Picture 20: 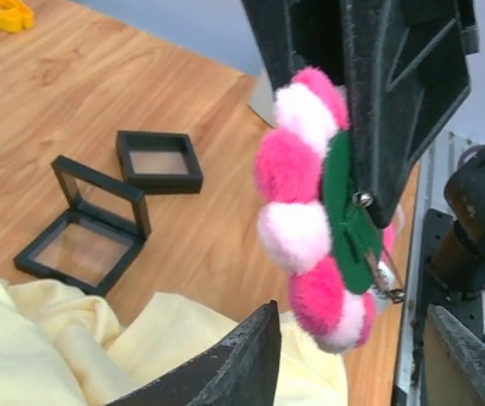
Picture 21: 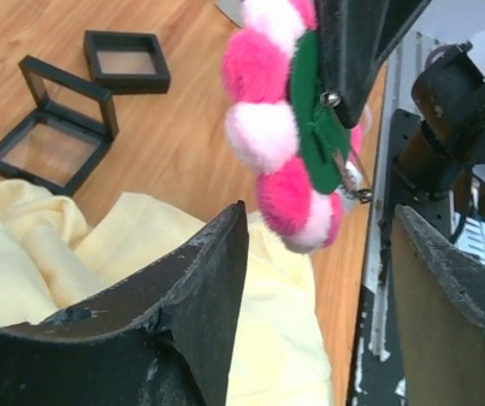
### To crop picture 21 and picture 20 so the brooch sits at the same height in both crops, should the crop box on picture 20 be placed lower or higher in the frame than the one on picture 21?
Lower

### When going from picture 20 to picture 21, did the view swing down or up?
Down

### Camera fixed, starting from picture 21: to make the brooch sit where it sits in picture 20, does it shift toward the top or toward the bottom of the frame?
Toward the bottom

